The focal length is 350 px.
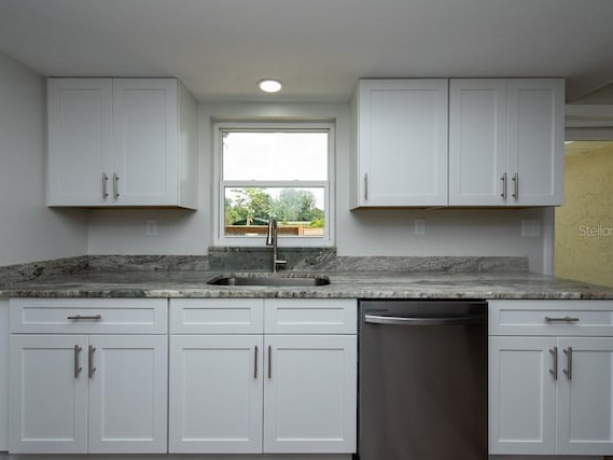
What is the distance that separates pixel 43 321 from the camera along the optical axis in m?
1.69

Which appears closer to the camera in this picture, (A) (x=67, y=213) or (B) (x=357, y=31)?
(B) (x=357, y=31)

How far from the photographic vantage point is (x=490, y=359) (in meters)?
1.75

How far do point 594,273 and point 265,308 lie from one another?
2670 mm

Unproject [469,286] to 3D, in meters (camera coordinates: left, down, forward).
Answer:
(-0.87, 0.30, 1.89)

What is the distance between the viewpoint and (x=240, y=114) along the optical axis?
254 centimetres

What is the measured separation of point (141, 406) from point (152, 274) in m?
0.91

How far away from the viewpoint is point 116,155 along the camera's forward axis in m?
2.13

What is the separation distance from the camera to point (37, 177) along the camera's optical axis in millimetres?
2049

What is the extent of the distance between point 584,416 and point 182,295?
2.08m

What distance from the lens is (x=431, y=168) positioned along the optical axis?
2.18m

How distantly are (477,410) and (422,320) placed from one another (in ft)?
1.75

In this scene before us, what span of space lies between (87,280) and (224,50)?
4.92 feet

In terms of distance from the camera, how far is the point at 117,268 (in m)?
2.48

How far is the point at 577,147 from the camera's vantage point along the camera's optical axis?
2.79 meters

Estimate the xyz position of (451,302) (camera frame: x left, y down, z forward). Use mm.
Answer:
(-710, 353, 1719)

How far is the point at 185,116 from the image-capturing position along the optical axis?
228 centimetres

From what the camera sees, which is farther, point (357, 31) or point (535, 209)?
point (535, 209)

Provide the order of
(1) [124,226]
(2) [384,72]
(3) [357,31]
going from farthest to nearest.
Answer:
(1) [124,226], (2) [384,72], (3) [357,31]

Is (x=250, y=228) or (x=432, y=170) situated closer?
(x=432, y=170)

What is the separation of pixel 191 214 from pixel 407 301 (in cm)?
164

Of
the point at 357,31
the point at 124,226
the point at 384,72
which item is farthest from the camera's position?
the point at 124,226

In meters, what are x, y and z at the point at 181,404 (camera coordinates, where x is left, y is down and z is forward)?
(0.62, 0.87, 1.71)
